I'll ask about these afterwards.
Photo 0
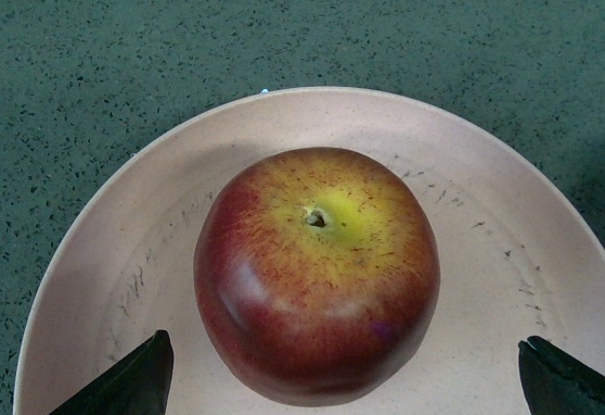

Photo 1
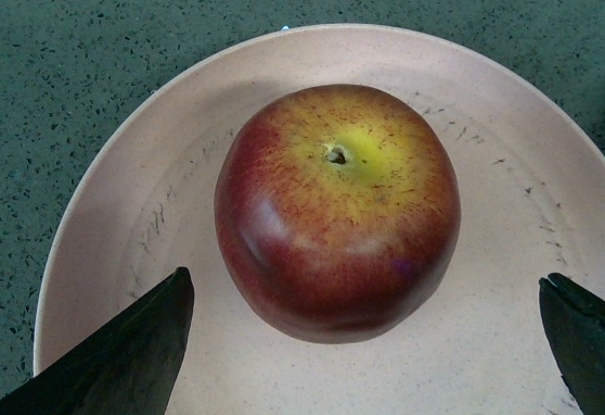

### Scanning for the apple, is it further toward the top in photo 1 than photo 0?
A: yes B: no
A

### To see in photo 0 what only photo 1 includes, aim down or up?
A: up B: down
B

